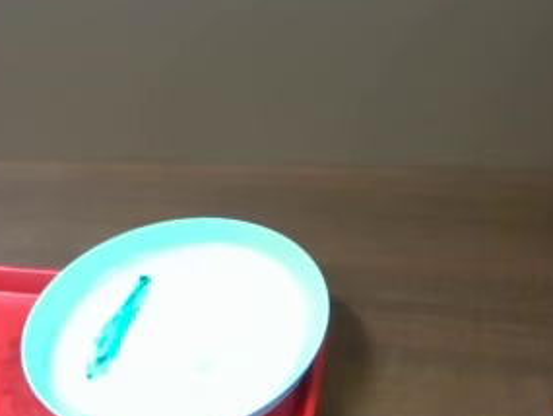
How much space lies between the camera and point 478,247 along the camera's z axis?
1.585ft

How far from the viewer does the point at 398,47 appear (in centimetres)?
56.8

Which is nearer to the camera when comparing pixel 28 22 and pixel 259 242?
pixel 259 242

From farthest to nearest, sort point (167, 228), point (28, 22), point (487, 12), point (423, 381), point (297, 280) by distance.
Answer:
point (28, 22)
point (487, 12)
point (167, 228)
point (297, 280)
point (423, 381)

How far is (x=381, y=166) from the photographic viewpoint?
62.3 cm

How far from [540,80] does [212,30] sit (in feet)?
0.983

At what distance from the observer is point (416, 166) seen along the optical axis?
0.618m

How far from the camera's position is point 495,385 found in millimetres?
356

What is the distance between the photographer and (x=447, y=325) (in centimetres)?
40.5

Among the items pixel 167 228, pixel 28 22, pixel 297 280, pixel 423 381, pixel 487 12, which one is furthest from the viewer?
pixel 28 22

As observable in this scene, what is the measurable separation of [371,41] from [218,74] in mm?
149

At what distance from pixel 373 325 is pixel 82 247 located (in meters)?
0.250

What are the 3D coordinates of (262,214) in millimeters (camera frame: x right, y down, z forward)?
(-13, 6, 550)

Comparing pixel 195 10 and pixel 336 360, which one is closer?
pixel 336 360

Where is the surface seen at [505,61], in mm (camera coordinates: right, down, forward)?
(201, -129, 559)

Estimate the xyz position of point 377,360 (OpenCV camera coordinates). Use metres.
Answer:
(0.059, 0.090, 0.378)

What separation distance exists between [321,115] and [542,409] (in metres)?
0.347

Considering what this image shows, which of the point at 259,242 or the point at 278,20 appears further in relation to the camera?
the point at 278,20

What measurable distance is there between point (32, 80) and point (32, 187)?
11.4cm

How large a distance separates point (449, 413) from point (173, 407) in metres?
0.147

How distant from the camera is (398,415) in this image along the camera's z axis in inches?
13.39

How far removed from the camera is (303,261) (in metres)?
0.406

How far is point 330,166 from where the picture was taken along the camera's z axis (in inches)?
24.80
